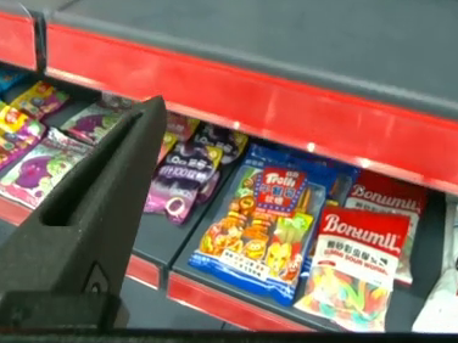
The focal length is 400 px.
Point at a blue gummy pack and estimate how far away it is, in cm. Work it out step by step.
Pixel: (251, 252)
Opposite edges: (221, 206), (310, 237)
Span in the image = √((310 - 221)² + (237 - 206)²) = 94 px
Real span ≈ 14.9 cm
Distance = focal length × real span / span in the image = 400 × 14.9 / 94 = 63.4 cm
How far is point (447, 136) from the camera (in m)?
0.217
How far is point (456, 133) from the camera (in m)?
0.215
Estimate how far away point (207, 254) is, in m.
0.583
